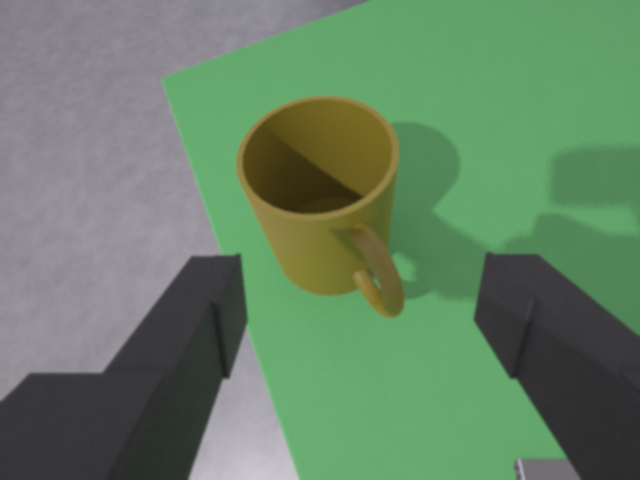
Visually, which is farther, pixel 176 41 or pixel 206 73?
pixel 176 41

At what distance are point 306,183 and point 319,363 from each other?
0.375 feet

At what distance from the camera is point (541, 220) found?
0.785ft

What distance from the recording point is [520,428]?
0.604 feet

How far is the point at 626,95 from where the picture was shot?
0.28 metres

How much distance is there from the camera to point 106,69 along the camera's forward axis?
5.294 ft

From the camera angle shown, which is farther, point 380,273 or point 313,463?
point 313,463

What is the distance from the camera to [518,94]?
0.974ft

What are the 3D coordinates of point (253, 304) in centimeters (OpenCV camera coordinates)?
(-4.3, 4.1, 23.2)

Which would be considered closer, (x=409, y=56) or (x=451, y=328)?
(x=451, y=328)

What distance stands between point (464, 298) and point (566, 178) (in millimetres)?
120

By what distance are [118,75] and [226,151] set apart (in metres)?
1.64

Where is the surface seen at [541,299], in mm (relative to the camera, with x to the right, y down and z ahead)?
(47, 12, 76)

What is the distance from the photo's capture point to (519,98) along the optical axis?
0.29 meters

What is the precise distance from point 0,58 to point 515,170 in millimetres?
2400

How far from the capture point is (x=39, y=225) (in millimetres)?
1215

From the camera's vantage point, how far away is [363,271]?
206 mm
